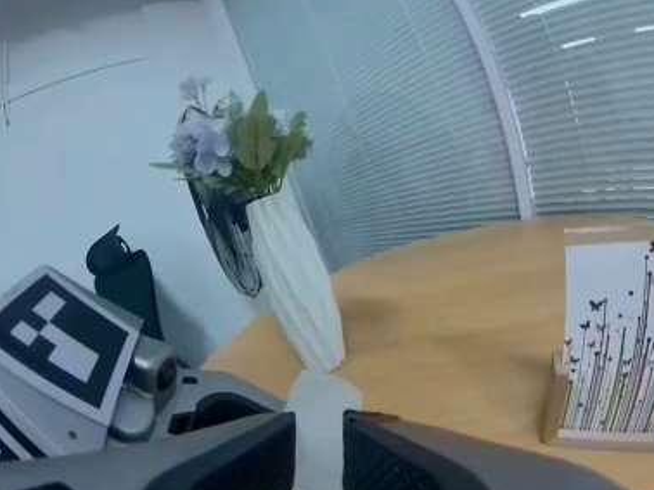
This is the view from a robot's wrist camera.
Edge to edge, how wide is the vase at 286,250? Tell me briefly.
A gripper closing on the vase at 286,250 needs an opening of about 6.8 centimetres.
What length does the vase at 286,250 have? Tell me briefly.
Judging from the image, the vase at 286,250 is about 20.7 centimetres long.
